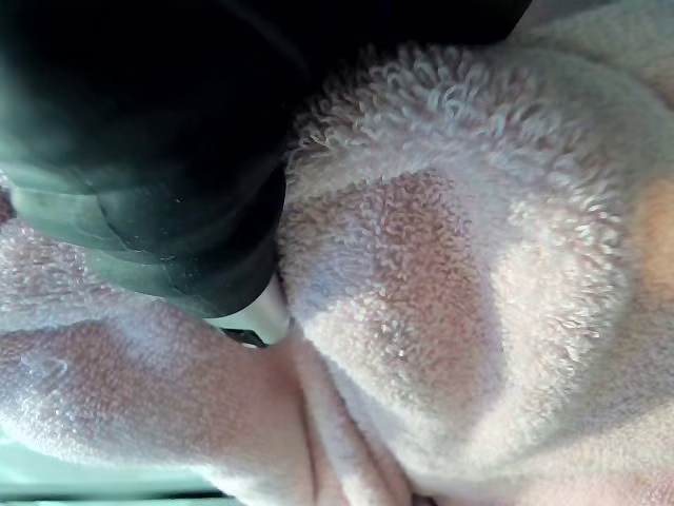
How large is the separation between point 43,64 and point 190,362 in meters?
0.075

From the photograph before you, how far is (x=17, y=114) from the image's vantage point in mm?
45

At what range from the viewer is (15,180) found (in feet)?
0.185

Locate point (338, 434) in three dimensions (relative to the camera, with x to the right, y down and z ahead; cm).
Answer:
(0.4, 6.4, 11.9)

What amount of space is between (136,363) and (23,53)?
0.075 m

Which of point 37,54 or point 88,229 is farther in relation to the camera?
point 88,229

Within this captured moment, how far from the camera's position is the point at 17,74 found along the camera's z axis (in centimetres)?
4.3

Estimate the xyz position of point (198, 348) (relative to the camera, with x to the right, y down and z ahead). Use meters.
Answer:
(-0.038, 0.025, 0.093)

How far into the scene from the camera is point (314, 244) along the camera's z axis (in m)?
0.074

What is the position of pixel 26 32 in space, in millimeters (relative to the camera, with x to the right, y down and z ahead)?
(-40, -31, 41)

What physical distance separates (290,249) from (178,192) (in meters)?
0.027

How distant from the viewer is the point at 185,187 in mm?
63

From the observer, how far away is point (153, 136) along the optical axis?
55 millimetres

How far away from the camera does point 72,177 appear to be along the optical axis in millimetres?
54

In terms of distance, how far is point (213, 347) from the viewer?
0.096 m

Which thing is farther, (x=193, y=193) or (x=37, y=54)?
(x=193, y=193)

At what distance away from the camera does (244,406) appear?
105 mm
